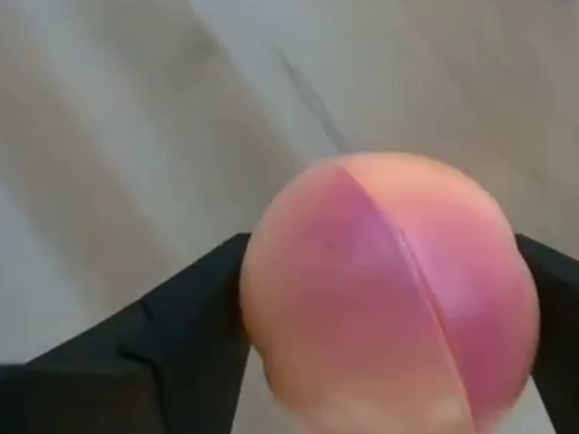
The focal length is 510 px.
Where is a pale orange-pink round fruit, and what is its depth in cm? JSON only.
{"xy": [389, 294], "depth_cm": 7.5}
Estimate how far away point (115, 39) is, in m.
0.137
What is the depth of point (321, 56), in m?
0.128
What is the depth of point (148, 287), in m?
0.136
